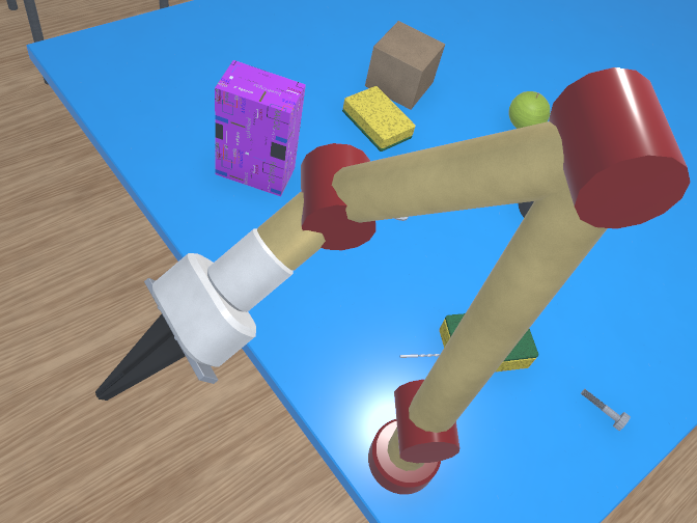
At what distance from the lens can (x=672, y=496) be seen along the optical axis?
1745 mm

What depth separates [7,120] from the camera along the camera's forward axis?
2.120m

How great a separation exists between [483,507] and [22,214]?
1598mm

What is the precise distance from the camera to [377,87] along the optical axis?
3.769ft

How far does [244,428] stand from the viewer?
1.689 meters

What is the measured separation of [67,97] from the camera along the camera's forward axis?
1.070 m

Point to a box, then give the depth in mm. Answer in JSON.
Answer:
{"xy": [405, 63], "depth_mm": 1114}

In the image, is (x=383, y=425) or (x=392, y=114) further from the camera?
(x=392, y=114)

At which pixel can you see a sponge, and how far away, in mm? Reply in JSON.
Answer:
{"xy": [379, 118], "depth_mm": 1107}

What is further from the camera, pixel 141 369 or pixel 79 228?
pixel 79 228

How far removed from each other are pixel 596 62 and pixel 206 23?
74.6cm

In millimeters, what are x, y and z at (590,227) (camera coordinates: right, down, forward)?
(147, -21, 412)

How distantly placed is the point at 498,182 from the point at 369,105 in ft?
2.363

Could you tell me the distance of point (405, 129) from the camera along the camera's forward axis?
3.618 ft

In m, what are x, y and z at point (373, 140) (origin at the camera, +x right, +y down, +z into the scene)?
(0.041, -0.193, 1.107)

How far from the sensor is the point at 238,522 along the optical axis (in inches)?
61.56

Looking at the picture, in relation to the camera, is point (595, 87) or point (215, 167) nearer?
point (595, 87)

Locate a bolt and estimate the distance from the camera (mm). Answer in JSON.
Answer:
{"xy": [608, 411], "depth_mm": 882}

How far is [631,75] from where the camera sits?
0.383 meters

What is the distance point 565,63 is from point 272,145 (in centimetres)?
68.6
